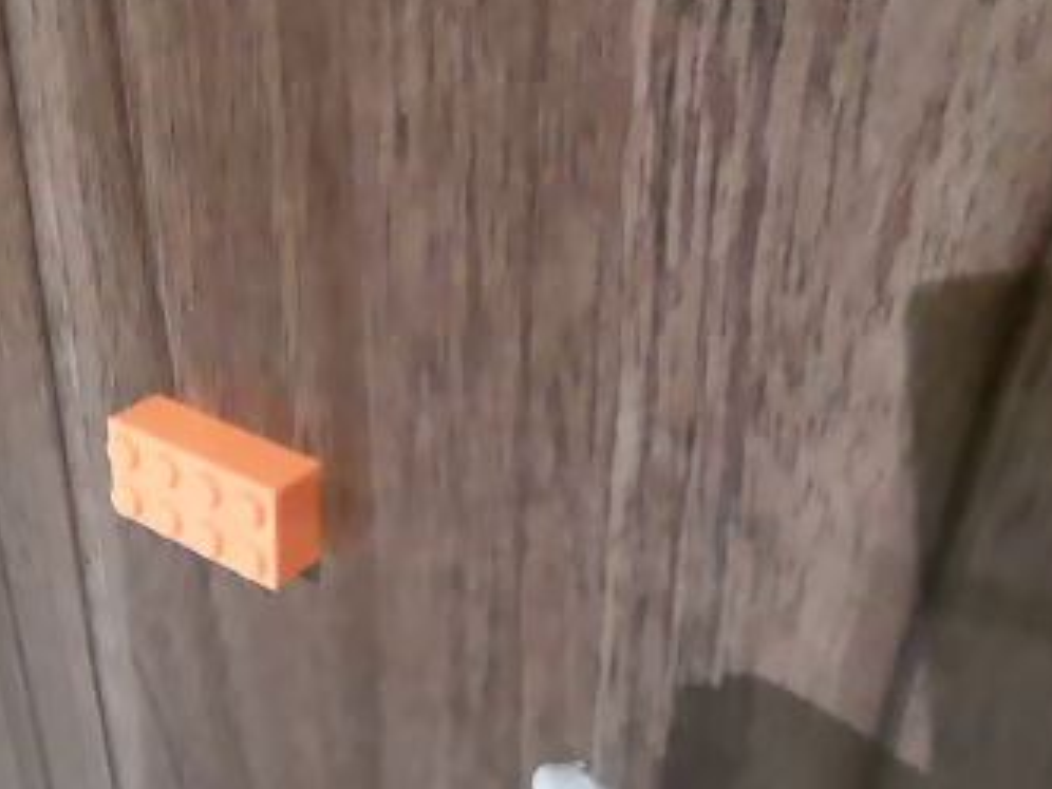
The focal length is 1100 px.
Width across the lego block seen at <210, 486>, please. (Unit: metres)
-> 0.020 metres.
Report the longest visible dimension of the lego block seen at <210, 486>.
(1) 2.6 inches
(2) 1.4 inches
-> (2) 1.4 inches
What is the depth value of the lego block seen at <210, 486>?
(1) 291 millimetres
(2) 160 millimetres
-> (2) 160 millimetres
